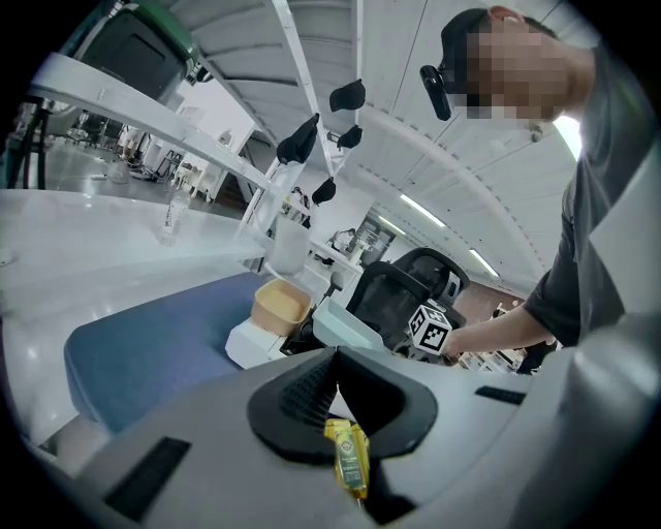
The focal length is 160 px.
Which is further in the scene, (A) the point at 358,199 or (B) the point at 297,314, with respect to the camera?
(A) the point at 358,199

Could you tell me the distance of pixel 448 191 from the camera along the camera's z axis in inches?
94.02

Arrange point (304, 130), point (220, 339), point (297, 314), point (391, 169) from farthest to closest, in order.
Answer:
point (391, 169) → point (304, 130) → point (297, 314) → point (220, 339)

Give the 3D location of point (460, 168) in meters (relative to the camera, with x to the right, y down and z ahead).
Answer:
(1.850, -1.396, 1.656)

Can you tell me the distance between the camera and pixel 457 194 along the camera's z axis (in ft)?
7.488

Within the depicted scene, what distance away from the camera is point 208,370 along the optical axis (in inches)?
8.08

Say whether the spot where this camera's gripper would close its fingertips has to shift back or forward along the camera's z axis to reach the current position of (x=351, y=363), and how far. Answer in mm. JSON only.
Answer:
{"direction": "back", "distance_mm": 25}

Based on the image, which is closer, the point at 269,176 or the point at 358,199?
the point at 269,176

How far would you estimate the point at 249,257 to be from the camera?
889 millimetres

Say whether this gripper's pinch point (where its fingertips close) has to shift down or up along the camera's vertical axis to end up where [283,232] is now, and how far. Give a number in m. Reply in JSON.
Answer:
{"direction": "up", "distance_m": 0.283}

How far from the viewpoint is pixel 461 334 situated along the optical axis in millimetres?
276

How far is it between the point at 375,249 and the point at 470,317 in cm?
322.3

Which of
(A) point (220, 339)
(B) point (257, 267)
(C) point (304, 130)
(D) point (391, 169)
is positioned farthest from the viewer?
(D) point (391, 169)

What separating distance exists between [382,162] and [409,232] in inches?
78.79

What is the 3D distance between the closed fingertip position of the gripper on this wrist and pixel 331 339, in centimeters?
19.1

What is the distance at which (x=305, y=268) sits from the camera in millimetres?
1455

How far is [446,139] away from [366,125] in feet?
4.437

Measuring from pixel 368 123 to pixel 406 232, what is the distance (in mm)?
2871

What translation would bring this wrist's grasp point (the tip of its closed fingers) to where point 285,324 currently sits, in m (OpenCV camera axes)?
(-0.099, 0.064, 0.179)

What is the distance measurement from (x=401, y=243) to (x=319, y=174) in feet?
10.627

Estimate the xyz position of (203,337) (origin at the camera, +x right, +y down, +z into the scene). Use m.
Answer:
(-0.270, 0.152, 0.256)

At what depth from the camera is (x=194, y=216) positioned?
0.781 metres

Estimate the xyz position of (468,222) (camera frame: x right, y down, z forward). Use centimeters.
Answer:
(300.7, -94.4, 272.7)

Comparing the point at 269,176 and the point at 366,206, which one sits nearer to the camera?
the point at 269,176

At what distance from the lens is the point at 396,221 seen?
402.8 cm

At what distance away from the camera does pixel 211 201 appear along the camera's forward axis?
2691 mm

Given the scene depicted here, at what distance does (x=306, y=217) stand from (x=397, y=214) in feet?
11.260
